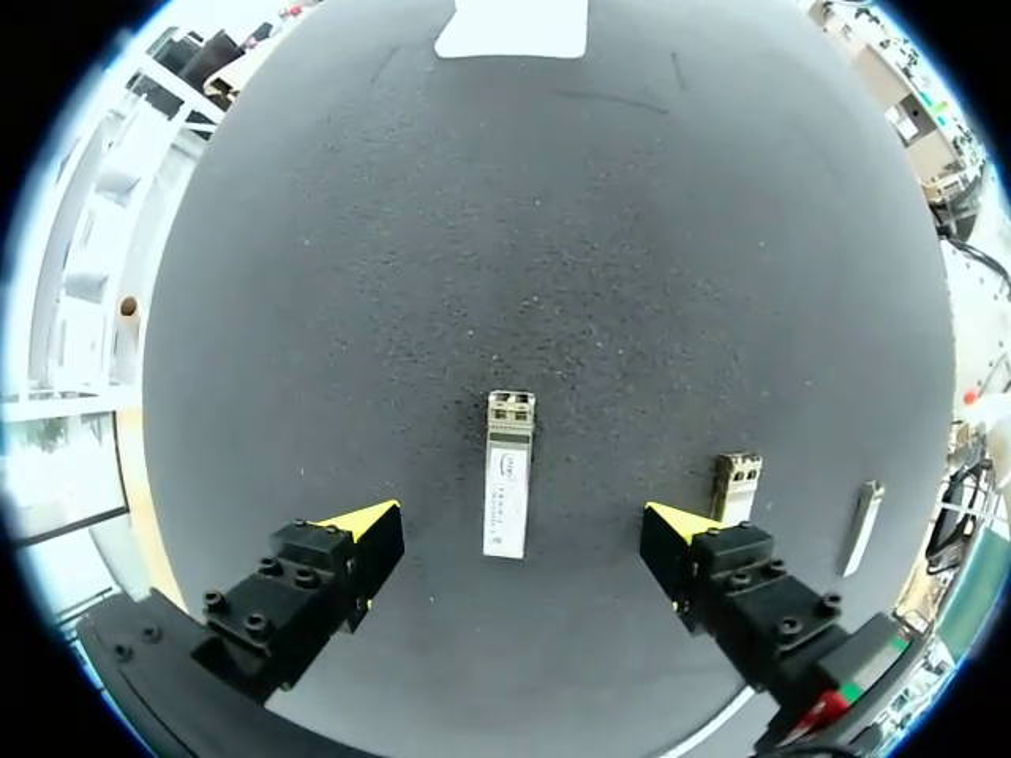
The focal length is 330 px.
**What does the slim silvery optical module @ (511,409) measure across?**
The slim silvery optical module @ (511,409): about 14 millimeters.

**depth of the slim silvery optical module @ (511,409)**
Somewhere near 102 millimeters.

